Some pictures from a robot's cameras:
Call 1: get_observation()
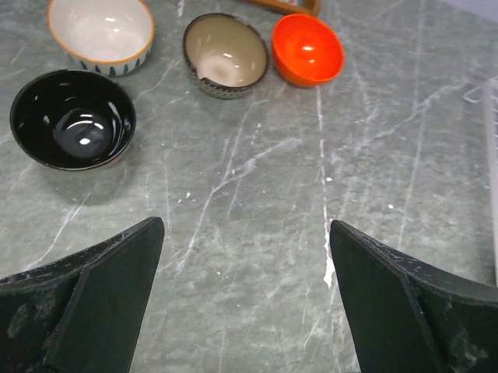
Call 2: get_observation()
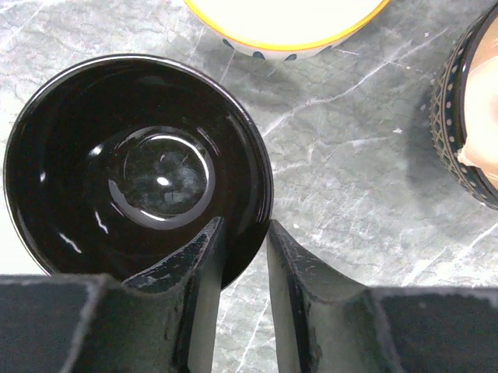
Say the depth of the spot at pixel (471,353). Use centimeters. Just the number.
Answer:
2.9
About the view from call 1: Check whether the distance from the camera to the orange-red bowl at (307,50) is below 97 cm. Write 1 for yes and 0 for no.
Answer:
1
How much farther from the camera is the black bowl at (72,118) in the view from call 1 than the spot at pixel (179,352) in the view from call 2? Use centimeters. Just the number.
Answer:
27.4
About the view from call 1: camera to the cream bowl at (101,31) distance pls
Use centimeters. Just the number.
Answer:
38.0
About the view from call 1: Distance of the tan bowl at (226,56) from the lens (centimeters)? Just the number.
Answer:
42.5
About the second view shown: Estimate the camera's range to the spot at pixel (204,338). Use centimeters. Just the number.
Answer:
8.7
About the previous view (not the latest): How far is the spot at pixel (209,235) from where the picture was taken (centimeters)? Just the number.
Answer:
37.0
